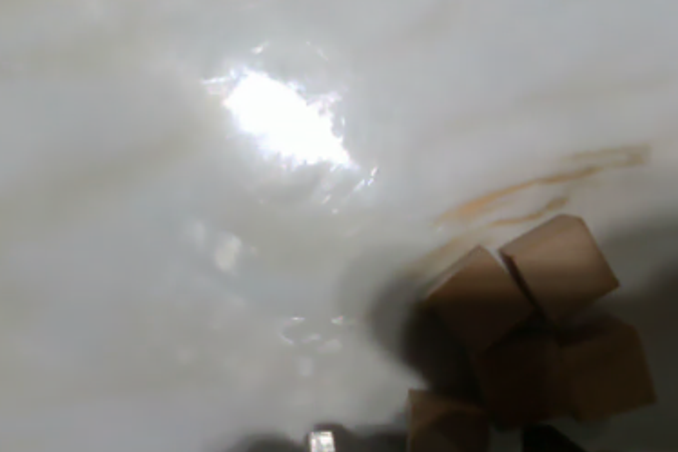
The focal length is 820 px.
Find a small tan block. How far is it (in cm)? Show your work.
Pixel: (553, 256)
Edge pixels: (536, 227), (583, 309)
Size in pixels = sqrt((583 - 536)**2 + (309 - 227)**2) = 95 px
True size ~ 2.4 cm
Depth = focal length * true size / size in pixels = 820 * 2.4 / 95 = 20.7 cm
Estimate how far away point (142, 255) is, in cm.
23.0
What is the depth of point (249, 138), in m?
0.23
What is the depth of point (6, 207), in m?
0.23
